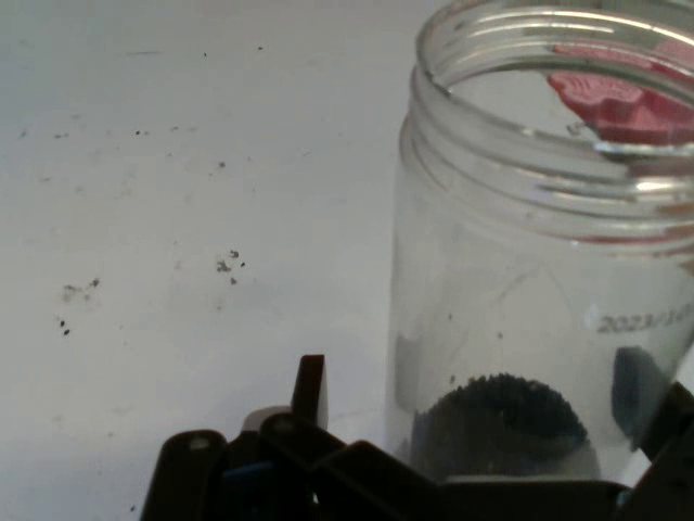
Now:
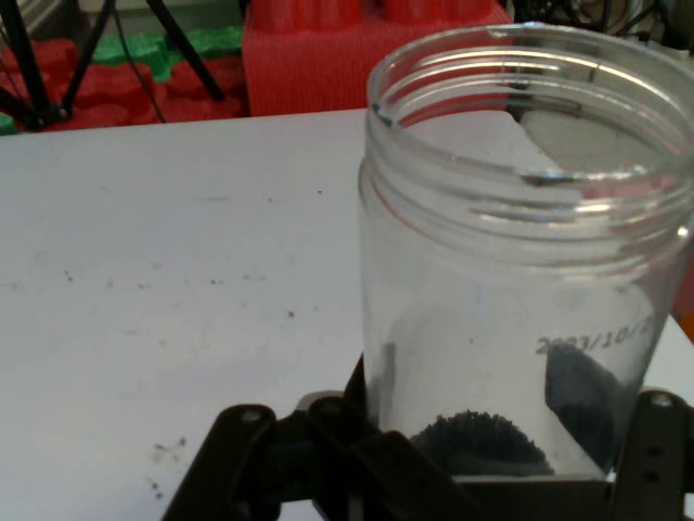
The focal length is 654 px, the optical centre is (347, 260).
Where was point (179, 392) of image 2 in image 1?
[96, 238]
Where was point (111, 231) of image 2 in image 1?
[27, 83]
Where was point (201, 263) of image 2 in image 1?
[125, 115]
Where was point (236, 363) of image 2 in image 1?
[160, 211]
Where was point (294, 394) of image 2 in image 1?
[221, 240]
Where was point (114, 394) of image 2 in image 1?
[24, 239]
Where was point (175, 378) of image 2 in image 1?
[92, 224]
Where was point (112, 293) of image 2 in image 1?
[26, 143]
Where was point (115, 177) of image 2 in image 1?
[35, 31]
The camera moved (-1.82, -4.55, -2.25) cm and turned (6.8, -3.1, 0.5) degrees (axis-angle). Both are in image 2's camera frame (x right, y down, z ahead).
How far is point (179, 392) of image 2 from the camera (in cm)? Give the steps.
Same point in image 1: (96, 238)
Lens distortion: small
Without the rotation = (96, 238) rotated by (-6.8, 3.1, -0.5) degrees = (135, 317)
Disparity in y = 317 - 392 = -75 px
Pixels from centre = 317 - 260 = 57 px
Depth = (focal length * move down - pixels from centre * move ahead) / disparity = (654 * (-4.55) - 57 * (-2.25)) / (-75) = (-2975.7 - (-128.25)) / (-75) = -2847.45 / (-75) = 38.0 cm
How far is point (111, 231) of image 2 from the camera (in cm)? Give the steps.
Same point in image 1: (27, 83)
Lens distortion: small
Without the rotation = (27, 83) rotated by (-6.8, 3.1, -0.5) degrees = (76, 170)
Disparity in y = 170 - 231 = -61 px
Pixels from centre = 170 - 260 = -90 px
Depth = (focal length * move down - pixels from centre * move ahead) / disparity = (654 * (-4.55) - (-90) * (-2.25)) / (-61) = (-2975.7 - 202.5) / (-61) = -3178.2 / (-61) = 52.1 cm
